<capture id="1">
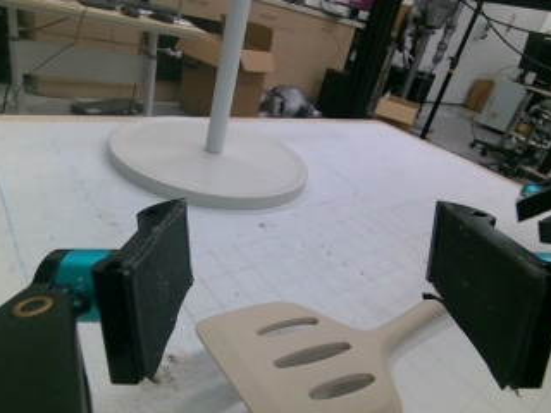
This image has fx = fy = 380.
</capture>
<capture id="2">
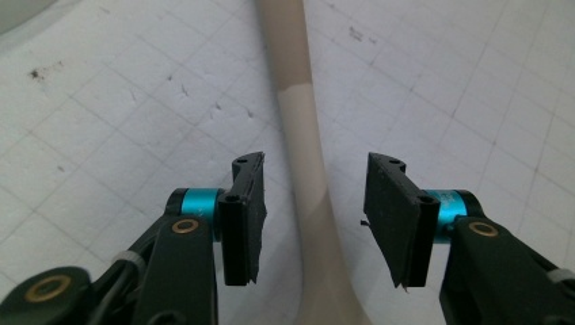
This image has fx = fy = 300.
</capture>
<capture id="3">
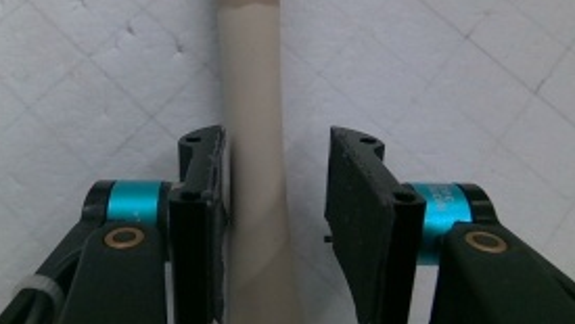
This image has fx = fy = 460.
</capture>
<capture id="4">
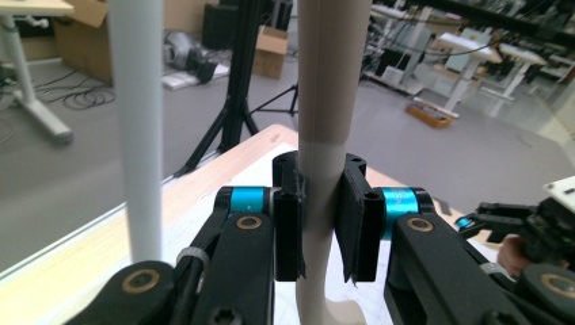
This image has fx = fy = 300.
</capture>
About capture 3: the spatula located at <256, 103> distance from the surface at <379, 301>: 0.046 m
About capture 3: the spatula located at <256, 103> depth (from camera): 0.097 m
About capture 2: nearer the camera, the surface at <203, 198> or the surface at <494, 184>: the surface at <203, 198>
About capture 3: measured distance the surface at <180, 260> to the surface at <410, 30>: 0.097 m
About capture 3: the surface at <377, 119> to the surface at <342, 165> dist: 0.038 m
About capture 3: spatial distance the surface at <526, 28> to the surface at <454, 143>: 0.044 m
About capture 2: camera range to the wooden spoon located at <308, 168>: 0.122 m
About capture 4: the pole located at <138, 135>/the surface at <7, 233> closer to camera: the pole located at <138, 135>
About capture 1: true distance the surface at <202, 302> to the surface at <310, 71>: 3.421 m
